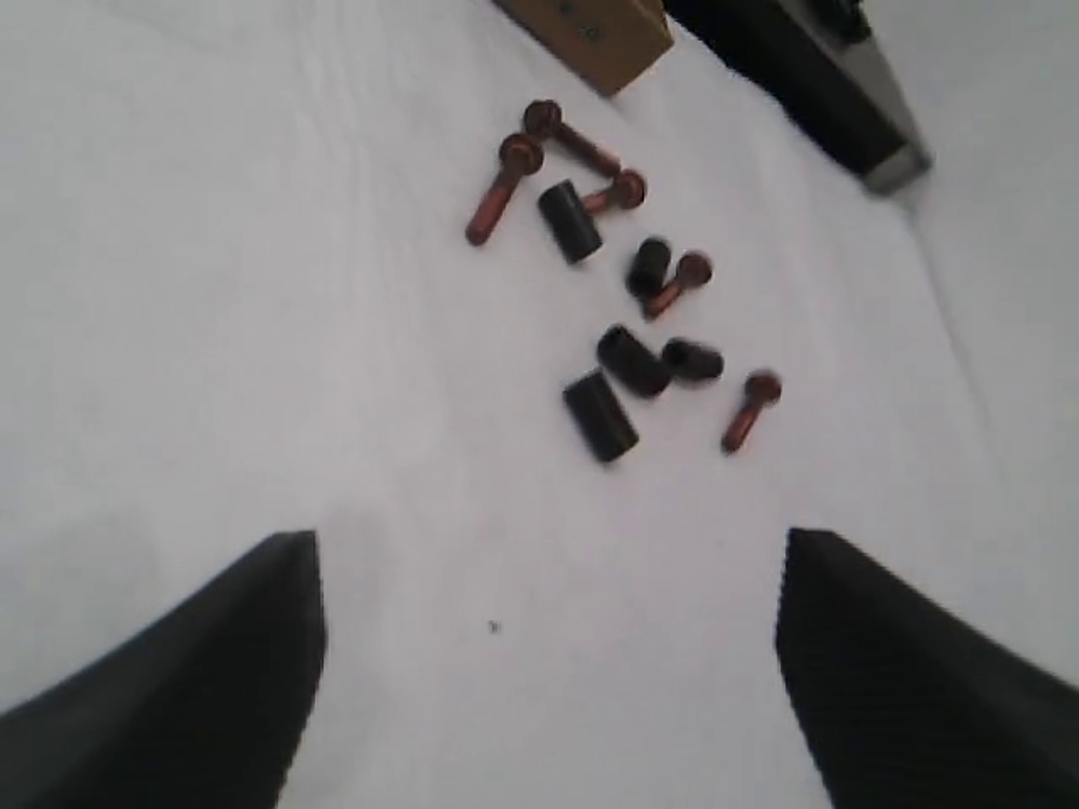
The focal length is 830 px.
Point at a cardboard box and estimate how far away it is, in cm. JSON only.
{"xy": [594, 31], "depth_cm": 45.6}
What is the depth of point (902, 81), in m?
1.019
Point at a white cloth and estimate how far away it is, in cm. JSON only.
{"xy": [204, 337], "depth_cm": 22.8}
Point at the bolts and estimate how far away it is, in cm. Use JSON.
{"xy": [493, 201], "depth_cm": 35.0}
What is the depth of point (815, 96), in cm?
82.0
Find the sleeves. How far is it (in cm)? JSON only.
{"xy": [572, 225], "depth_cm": 38.3}
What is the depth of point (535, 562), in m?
0.283
